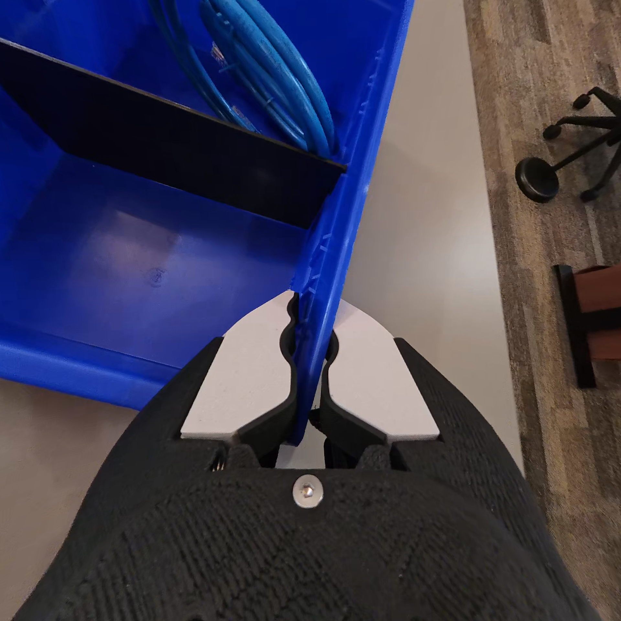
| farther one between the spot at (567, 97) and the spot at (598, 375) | The spot at (567, 97). |
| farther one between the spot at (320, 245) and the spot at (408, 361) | The spot at (320, 245). |
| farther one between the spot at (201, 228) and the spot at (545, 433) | The spot at (545, 433). |
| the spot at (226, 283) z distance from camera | 19.1 cm. |
